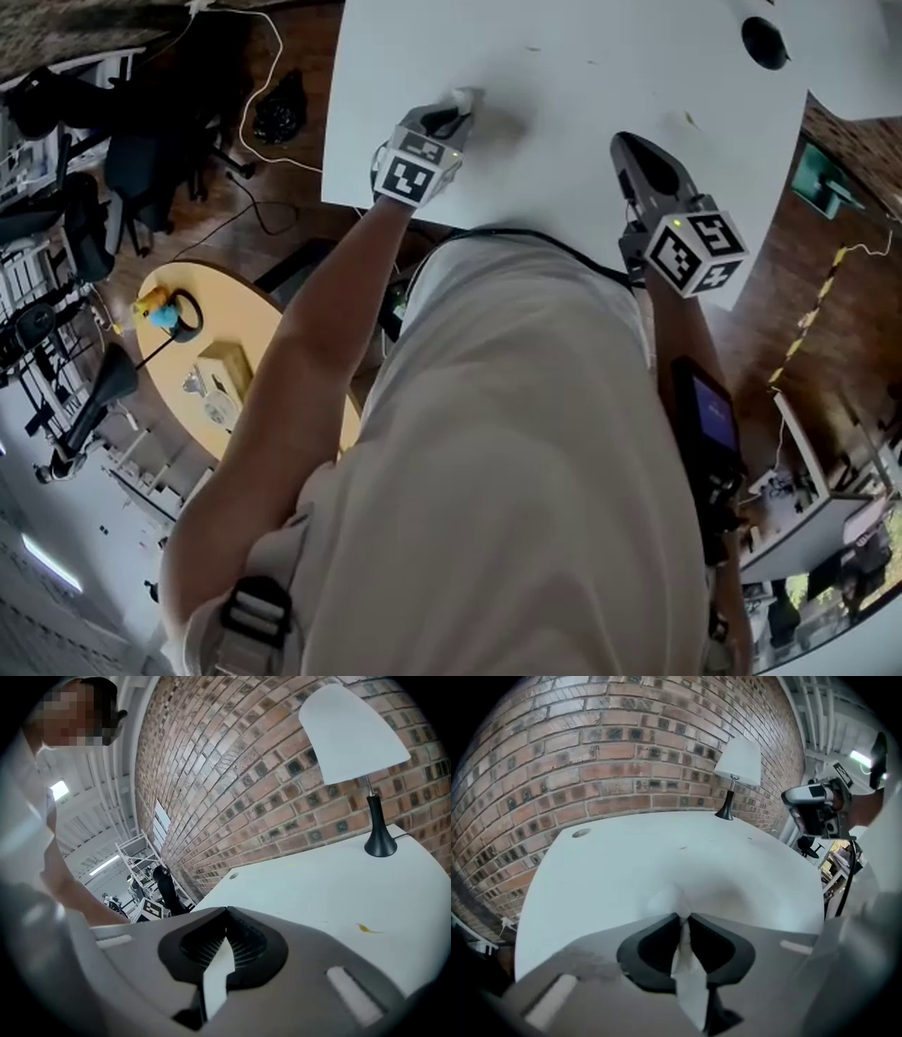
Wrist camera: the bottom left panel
What's the range from the camera to the point at [164, 819]? Tell me briefly.
Answer:
Somewhere near 1.013 metres.
Give me the direct distance from the point at [168, 871] to the point at [226, 807]. Tell me briefly.
Answer:
Roughly 1.184 metres in a straight line.
Measure the straight-line distance from the point at [164, 819] to the point at [151, 913]. Tell me briefly.
Answer:
Roughly 1.071 metres in a straight line.
